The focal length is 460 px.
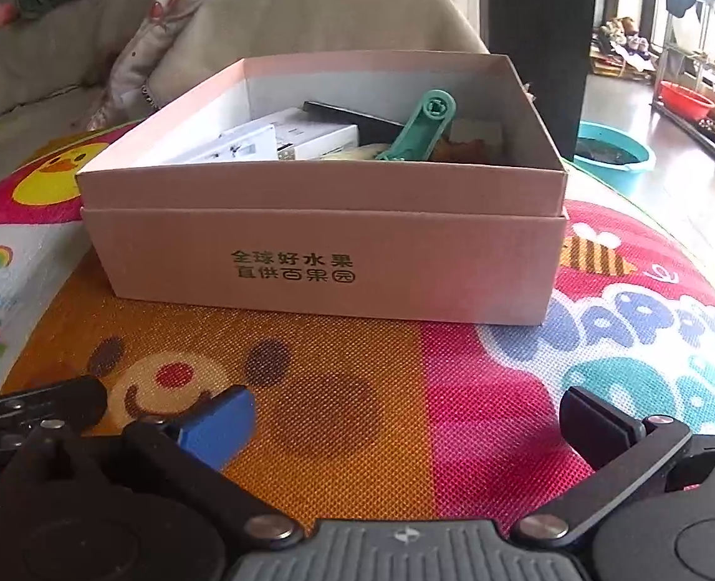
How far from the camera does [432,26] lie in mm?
392

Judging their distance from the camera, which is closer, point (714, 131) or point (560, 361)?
point (560, 361)

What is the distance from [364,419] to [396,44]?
0.384 metres

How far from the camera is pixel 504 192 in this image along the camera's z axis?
0.144 m

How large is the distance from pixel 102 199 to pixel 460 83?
24.1 centimetres

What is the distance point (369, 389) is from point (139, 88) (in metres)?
0.496

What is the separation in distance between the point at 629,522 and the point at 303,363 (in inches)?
5.32

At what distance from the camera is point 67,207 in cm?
30.0

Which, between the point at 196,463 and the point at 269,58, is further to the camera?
the point at 269,58

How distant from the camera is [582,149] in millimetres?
1318

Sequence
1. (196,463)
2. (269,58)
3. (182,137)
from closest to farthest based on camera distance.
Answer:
(196,463) < (182,137) < (269,58)

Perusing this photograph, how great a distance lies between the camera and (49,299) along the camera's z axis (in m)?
0.216

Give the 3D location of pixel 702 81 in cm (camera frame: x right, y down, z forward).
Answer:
(184.4, -114.4, 182.3)

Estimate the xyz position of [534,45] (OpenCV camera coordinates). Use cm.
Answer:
(36.2, -52.0, 83.1)

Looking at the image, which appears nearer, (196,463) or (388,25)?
(196,463)

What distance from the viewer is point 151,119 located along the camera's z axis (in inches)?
8.52

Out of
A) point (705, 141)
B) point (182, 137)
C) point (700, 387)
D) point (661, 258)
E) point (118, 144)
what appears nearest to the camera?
point (700, 387)

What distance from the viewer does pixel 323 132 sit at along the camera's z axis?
0.287m

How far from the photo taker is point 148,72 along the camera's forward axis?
49.1 centimetres

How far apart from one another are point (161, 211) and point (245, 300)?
0.169 feet

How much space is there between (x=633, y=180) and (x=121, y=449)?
1.413m

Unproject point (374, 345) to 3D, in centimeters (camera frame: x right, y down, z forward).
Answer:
(0.6, 2.1, 17.8)

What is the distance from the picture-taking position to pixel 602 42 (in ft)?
8.282
